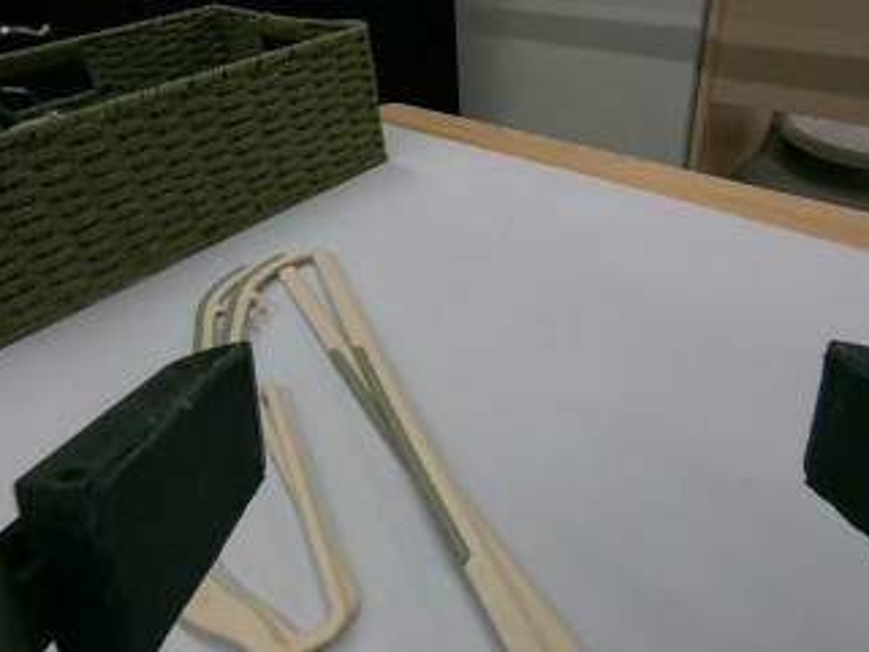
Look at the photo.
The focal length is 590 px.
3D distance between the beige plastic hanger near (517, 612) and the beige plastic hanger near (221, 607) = 12 centimeters.
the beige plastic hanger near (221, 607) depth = 23 centimeters.
